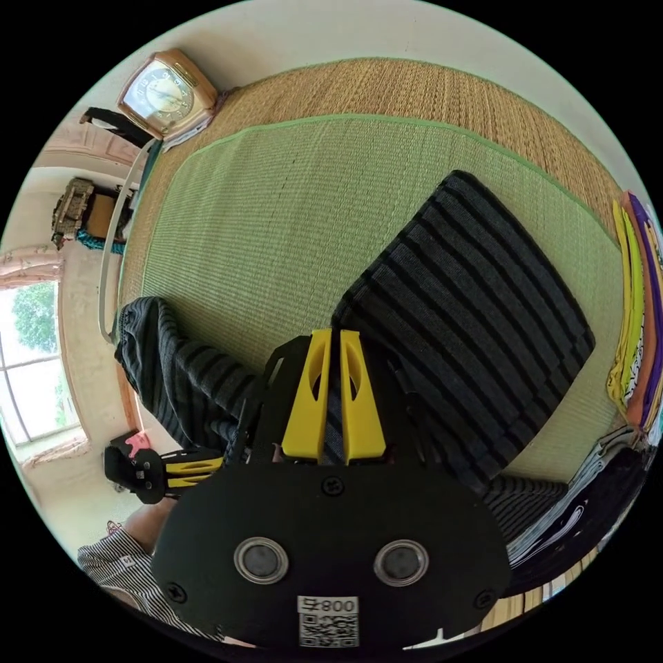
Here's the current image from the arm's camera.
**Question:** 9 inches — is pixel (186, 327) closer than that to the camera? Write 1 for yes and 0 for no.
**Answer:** 0

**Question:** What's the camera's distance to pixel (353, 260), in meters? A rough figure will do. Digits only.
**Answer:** 0.21

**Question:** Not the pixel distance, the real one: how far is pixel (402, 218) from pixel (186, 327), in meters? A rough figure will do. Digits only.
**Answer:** 0.40

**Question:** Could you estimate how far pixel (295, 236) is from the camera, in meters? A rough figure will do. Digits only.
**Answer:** 0.22

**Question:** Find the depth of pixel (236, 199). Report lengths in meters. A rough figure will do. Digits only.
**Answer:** 0.25

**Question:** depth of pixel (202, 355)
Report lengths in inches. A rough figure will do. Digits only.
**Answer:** 9

